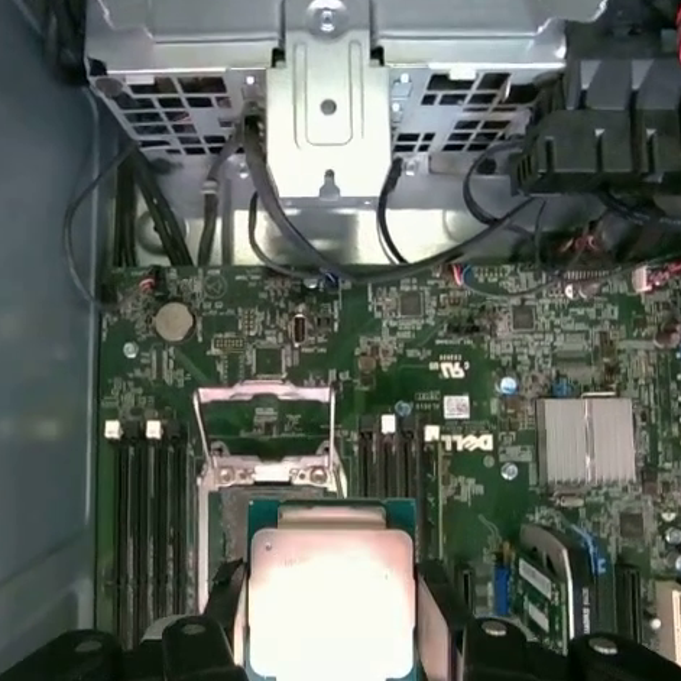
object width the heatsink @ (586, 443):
4.6 cm.
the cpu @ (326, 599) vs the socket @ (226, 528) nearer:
The cpu.
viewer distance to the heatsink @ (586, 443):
28.2 cm.
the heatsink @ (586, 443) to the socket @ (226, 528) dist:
18.4 cm.
